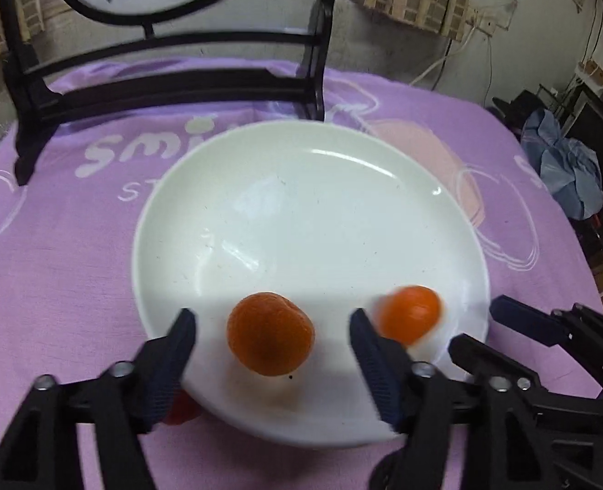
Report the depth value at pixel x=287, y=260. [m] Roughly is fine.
0.20 m
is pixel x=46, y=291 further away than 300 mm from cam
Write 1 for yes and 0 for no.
0
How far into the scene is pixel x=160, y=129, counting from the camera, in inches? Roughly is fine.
10 in
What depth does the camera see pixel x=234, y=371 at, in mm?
143 mm
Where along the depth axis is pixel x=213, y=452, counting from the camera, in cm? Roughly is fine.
12 cm
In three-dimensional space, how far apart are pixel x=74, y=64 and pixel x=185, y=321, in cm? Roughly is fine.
30 cm
